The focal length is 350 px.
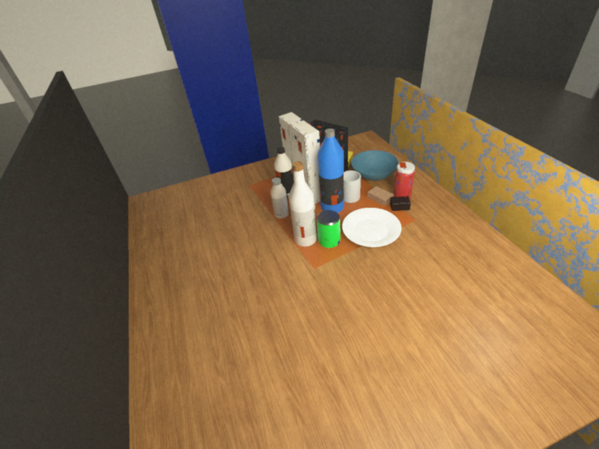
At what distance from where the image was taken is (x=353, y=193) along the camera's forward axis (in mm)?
1290

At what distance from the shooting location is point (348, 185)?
126.7cm

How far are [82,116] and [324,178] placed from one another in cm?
86.7

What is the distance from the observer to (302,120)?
1216 mm

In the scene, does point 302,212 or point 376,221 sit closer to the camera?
point 302,212

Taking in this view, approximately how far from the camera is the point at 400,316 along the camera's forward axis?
0.939 meters

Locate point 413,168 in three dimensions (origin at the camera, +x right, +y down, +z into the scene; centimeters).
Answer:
(39.8, -19.7, 120.7)

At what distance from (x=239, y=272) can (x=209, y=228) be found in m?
0.264

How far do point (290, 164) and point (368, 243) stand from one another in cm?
42.5

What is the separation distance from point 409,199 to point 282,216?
479mm

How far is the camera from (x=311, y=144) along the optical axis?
1.165m

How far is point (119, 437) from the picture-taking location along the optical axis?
28.64 inches

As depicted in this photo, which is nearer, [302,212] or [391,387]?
[391,387]

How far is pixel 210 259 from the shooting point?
1.162m

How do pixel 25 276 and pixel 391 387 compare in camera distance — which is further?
pixel 391 387

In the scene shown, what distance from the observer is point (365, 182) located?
4.623 ft

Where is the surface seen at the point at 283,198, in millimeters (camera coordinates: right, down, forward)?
(-57, -92, 1234)
